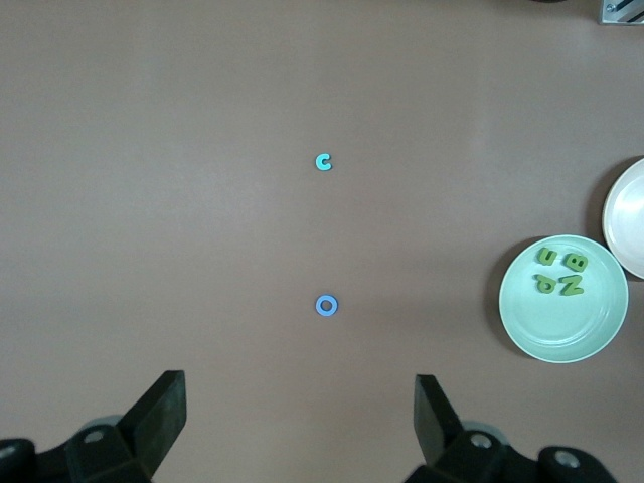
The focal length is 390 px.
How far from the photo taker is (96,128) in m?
0.59

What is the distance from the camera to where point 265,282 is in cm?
61.3

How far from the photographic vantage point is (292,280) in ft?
2.01

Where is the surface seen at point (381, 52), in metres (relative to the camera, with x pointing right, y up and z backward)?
(0.086, 0.294, -0.591)

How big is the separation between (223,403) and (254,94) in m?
0.49

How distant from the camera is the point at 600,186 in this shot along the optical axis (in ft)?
1.99

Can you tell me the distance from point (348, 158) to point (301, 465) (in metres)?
0.50

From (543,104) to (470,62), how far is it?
13.1cm

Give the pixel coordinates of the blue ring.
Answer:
(327, 306)

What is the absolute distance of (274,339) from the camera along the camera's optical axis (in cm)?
62.0

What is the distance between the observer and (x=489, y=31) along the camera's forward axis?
1.935ft

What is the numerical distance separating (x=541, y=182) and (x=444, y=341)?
0.961 feet

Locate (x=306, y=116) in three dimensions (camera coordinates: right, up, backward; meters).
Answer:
(-0.029, 0.198, -0.596)

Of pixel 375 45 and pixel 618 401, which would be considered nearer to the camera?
pixel 375 45

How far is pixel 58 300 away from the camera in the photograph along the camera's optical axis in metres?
0.61

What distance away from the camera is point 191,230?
60.7cm

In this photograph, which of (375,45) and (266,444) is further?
(266,444)
